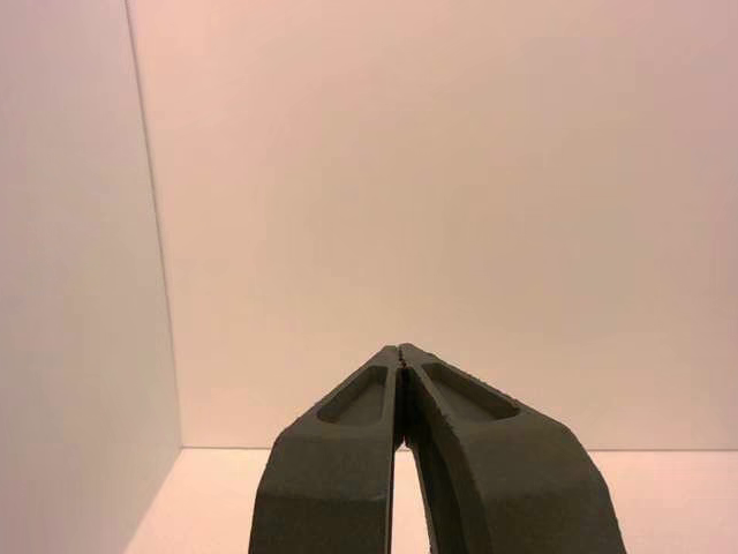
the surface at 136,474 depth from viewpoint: 593 millimetres
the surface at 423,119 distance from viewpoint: 543 millimetres
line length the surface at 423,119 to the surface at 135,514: 572 millimetres
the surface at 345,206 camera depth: 584 millimetres
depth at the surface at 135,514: 595 millimetres
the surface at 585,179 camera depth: 559 millimetres
